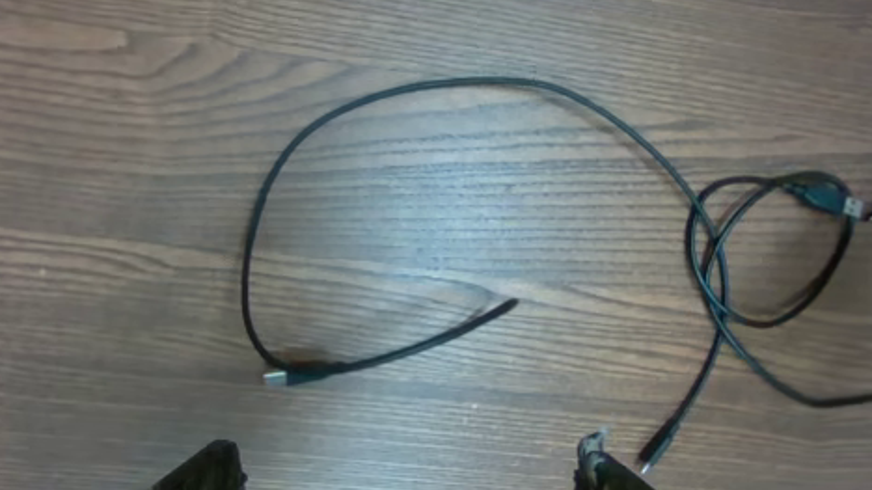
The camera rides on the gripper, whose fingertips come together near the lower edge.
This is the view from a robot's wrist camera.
depth of the small plug at (284,375)
Use metres. Reply in plain English. -> It's 0.371 meters away.
Q: lateral offset of the small plug at (284,375) from the end effector's fingertips. Use metres. Reply in plain English. -> 0.081 meters to the left or so.
